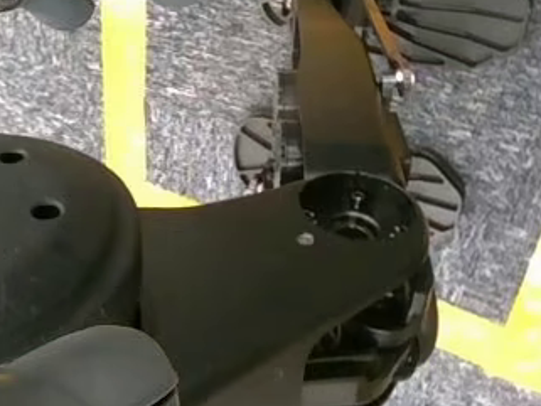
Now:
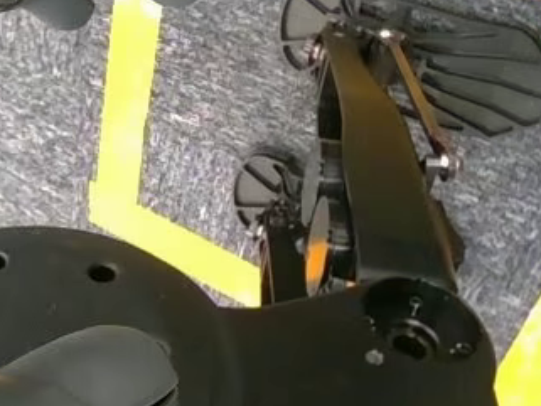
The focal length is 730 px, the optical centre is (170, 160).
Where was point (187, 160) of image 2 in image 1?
[189, 132]
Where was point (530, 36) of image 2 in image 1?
out of view
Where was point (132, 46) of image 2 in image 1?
[122, 26]
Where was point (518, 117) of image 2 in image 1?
[496, 43]
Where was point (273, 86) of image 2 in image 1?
[260, 47]
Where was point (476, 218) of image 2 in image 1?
[471, 153]
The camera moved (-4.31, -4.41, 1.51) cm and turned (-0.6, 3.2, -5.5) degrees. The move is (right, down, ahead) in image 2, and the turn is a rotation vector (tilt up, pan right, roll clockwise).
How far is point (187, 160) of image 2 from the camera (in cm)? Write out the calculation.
Same point in image 1: (189, 132)
Lens distortion: small
With the camera's turn undone = (189, 132) rotated by (0.6, -3.2, 5.5) degrees = (151, 124)
Shift in x = 151 − 187 = -36 px
Pixels from centre = 151 − 170 = -19 px
Depth = (focal length × move right − pixels from centre × move ahead) / shift = (730 × (-4.31) − (-19) × 1.51) / (-36) = (-3146.3 − (-28.69)) / (-36) = -3117.61 / (-36) = 86.6 cm
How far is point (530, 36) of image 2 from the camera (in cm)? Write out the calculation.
Same point in image 1: out of view, so can't triangulate
Depth ≈ 59.2 cm
